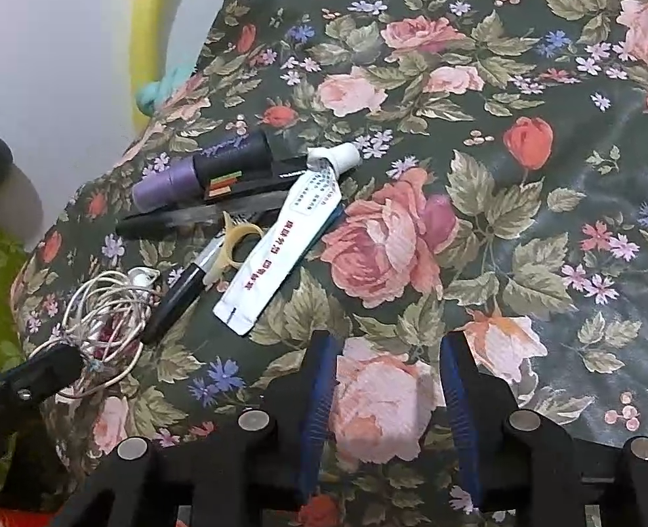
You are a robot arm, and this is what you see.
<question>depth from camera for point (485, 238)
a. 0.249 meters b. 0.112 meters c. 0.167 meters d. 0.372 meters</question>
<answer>c. 0.167 meters</answer>
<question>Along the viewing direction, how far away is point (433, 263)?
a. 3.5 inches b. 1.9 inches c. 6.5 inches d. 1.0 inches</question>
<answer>c. 6.5 inches</answer>
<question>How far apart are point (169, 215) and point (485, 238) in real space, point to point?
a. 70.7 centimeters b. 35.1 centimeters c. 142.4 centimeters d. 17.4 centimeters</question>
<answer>d. 17.4 centimeters</answer>
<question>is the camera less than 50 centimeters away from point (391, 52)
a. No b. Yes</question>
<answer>b. Yes</answer>
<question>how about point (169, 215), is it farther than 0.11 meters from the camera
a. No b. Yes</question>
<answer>b. Yes</answer>
